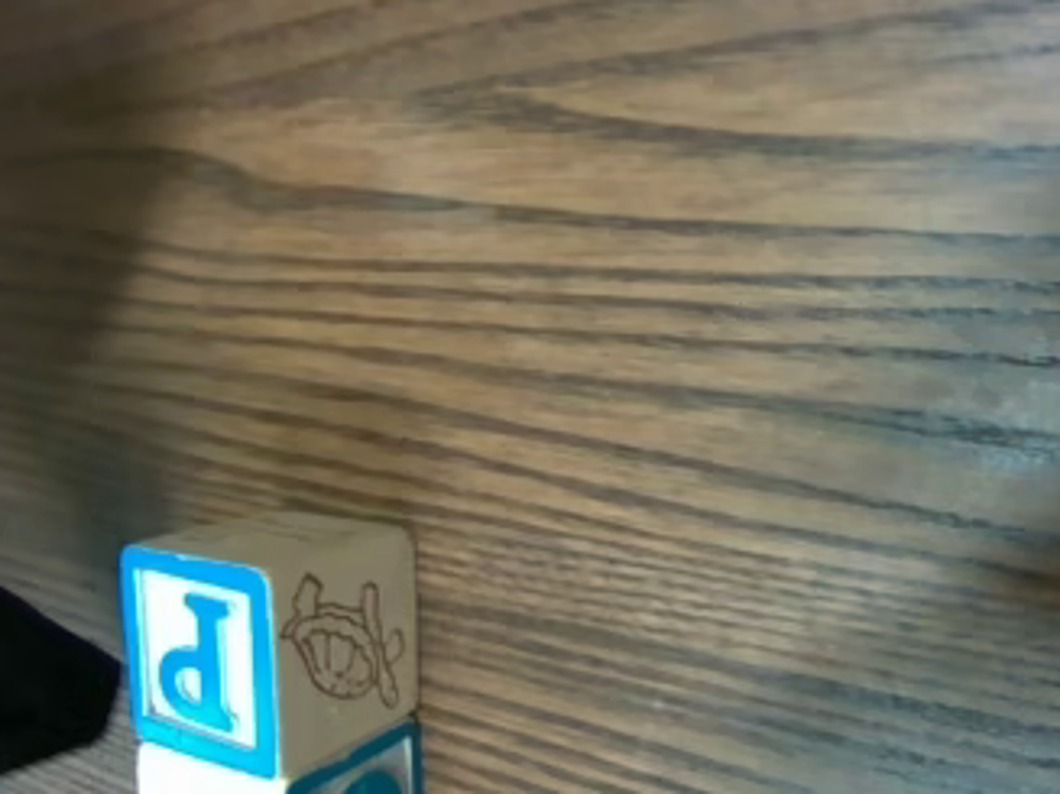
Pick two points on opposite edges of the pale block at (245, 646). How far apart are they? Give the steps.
Real size ≈ 4.1 cm
Endpoints: (128, 652), (416, 638)
Size in the image = √((416 − 128)² + (652 − 638)²) = 288 px
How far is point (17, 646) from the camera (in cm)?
16.7
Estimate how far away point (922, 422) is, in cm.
12.2
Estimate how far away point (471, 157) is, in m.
0.15
